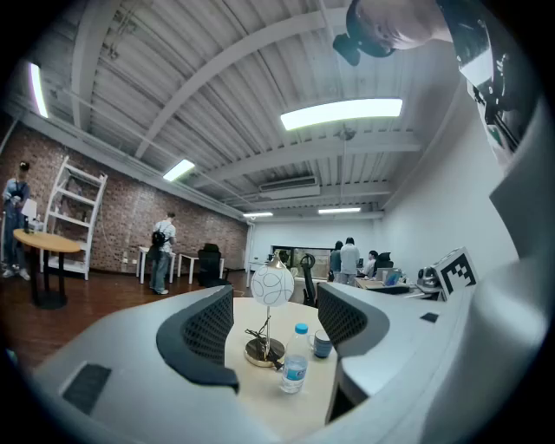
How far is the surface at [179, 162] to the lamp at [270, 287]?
266 cm.
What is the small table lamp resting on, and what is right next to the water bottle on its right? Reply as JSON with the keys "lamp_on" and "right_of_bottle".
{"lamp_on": "table", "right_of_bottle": "cup"}
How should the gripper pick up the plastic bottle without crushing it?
Close the jaws gently around the middle of its body, keep it upright and lift it straight up.
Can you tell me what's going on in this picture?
A wide, fisheye view past a gripper's jaws shows a table with a few everyday items on it, in a large room with a brick wall, a white beamed ceiling and several people in the background.
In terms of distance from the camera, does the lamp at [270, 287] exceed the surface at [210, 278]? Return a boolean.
False
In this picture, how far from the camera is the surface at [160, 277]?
204 cm.
